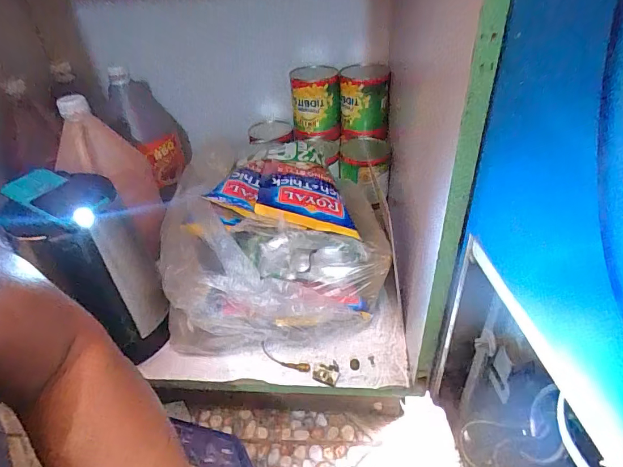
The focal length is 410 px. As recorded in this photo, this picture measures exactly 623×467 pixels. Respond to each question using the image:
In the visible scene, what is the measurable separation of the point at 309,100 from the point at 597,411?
718mm

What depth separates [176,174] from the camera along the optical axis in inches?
34.74

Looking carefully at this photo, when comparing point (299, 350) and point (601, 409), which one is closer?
point (601, 409)

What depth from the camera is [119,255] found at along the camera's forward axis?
1.754ft

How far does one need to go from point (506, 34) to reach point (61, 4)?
0.903m

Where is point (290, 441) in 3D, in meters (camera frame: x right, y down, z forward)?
(-0.030, 0.300, 0.584)

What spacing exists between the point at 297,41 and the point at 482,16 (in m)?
0.588

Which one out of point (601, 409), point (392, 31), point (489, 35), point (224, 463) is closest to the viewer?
point (601, 409)

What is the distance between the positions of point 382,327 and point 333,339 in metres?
0.077

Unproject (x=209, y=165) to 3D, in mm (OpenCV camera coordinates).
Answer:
(-172, -114, 683)

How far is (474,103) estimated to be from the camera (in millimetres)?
289

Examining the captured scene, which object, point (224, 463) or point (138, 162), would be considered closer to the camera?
point (224, 463)

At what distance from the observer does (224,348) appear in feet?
1.836

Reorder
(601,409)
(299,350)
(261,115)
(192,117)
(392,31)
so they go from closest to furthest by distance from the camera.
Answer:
(601,409)
(299,350)
(392,31)
(261,115)
(192,117)

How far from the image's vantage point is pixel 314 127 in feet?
2.806

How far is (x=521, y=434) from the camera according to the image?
1.497 feet

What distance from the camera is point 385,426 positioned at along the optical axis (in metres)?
0.592

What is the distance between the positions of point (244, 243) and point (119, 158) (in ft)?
0.932

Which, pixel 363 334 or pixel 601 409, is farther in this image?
pixel 363 334

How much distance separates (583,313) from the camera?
22.0cm

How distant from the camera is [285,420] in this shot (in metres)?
0.607

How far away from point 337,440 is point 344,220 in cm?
31.5

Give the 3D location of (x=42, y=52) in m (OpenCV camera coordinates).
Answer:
(-0.573, -0.386, 0.864)
